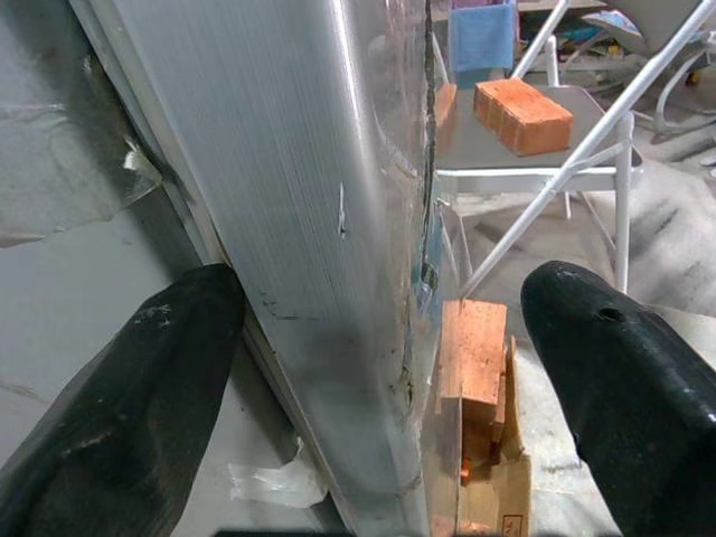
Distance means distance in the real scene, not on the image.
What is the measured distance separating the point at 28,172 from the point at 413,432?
0.343ft

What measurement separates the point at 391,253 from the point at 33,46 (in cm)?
6.6

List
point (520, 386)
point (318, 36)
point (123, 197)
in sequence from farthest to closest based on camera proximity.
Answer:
point (520, 386)
point (123, 197)
point (318, 36)

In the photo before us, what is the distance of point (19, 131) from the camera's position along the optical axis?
7.3 cm

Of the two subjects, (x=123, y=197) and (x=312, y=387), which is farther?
(x=312, y=387)

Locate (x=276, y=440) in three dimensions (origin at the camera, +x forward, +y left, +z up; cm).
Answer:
(14.2, 2.7, -5.4)

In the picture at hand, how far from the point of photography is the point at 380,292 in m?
0.086

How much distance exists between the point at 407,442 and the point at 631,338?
0.072 metres

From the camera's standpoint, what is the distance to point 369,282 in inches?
3.29

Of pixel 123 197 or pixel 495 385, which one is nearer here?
pixel 123 197

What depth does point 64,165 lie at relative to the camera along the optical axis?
0.078m

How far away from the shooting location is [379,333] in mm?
92

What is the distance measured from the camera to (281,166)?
0.070 meters

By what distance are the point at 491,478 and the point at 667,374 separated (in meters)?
0.801

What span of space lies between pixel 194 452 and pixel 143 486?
1.5 centimetres

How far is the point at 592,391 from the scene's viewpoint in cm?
7.5

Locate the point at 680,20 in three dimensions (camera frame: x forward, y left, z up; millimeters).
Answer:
(596, -418, 324)

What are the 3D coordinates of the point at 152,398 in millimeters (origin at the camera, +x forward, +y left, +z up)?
(62, 28, -18)

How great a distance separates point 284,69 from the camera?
0.204 ft

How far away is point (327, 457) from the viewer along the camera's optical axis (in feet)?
0.433

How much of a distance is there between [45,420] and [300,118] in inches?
2.13

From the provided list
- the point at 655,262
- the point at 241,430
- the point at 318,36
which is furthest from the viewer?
the point at 655,262

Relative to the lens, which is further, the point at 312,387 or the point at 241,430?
the point at 241,430
